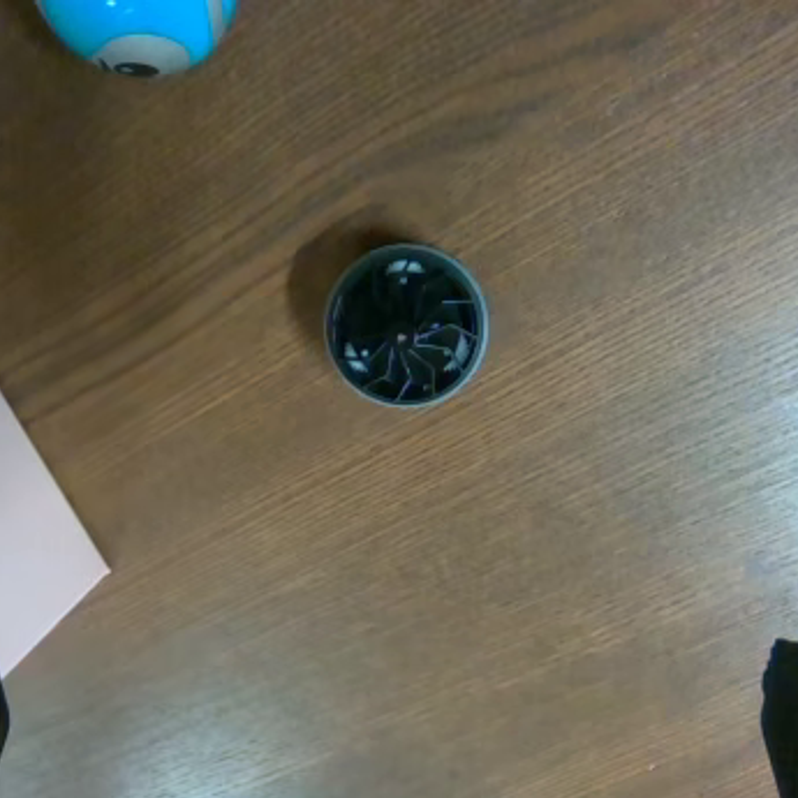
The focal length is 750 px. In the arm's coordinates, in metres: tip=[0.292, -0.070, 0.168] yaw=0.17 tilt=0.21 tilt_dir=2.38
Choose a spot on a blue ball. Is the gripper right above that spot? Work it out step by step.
Blue ball: pixel (146, 38)
Where the gripper would land: (428, 400)
Error right in the picture ≈ -0.077 m
Error up in the picture ≈ 0.105 m
Picture right, in the arm's axes = (cos(yaw), sin(yaw)) = (cos(0.17), sin(0.17)) = (0.986, 0.169)
Picture up, in the arm's axes = (-sin(yaw), cos(yaw)) = (-0.169, 0.986)
Move = error right × picture right + error up × picture up = -0.077 × (0.986, 0.169) + 0.105 × (-0.169, 0.986) = (-0.094, 0.091) m
New position = tip + move = (0.292, -0.070) + (-0.094, 0.091) = (0.198, 0.021) m
Length of the move = √((-0.094)² + 0.091²) = 0.131 m
Lined up (within 0.02 m)? 0.131 ≥ 0.02, so no
